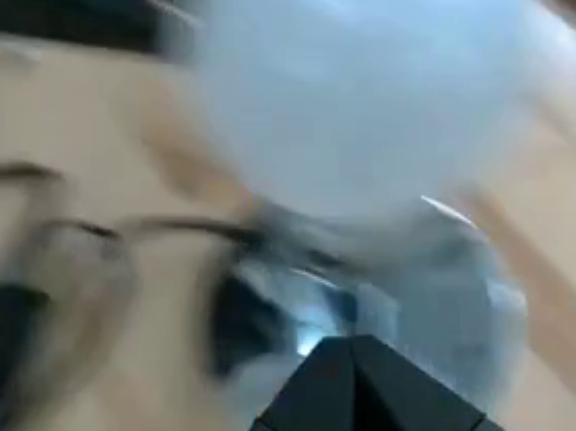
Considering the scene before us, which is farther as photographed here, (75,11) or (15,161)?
(15,161)

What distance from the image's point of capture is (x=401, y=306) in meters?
0.22

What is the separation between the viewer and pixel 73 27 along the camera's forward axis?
0.13 m

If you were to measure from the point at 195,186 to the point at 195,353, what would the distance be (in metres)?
0.07

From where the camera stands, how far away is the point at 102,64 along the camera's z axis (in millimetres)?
299

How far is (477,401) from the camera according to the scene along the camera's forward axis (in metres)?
0.20

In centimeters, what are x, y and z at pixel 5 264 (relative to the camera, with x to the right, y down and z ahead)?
(-10.4, 1.8, 24.9)

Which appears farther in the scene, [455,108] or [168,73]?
[168,73]

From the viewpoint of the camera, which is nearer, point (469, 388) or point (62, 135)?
point (469, 388)

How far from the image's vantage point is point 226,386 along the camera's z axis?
21.5 cm

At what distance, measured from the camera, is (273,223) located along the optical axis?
0.25 metres

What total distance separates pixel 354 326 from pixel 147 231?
0.280 feet

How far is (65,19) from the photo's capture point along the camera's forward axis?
0.13 metres

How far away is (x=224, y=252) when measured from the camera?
0.24m

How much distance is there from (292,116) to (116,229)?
154mm

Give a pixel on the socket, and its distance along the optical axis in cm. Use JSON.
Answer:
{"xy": [440, 314], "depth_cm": 21.8}

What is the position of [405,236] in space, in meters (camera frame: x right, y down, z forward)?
(0.041, 0.007, 0.234)

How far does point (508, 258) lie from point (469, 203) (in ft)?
0.08
